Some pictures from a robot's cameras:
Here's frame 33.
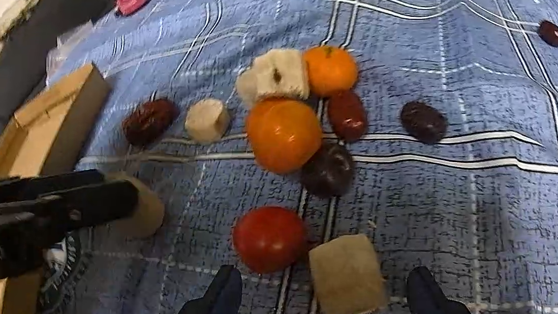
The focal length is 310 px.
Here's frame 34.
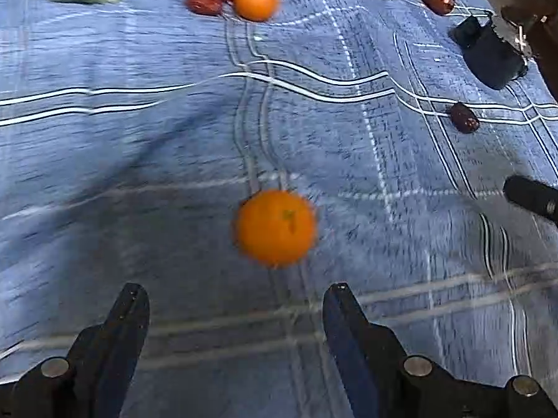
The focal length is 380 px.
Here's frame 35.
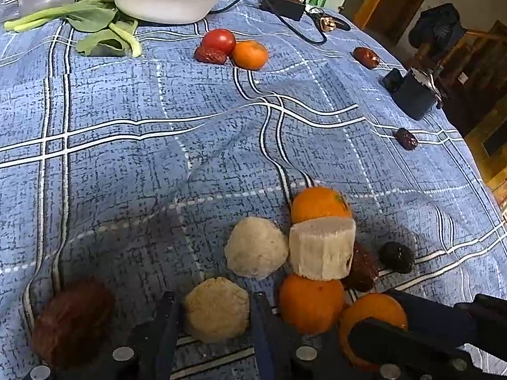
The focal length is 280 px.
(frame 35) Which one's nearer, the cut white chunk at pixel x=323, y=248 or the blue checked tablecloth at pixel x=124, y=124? the cut white chunk
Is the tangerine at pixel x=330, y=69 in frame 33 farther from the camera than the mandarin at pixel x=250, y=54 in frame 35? no
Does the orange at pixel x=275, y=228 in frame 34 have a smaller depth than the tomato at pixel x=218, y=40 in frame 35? yes
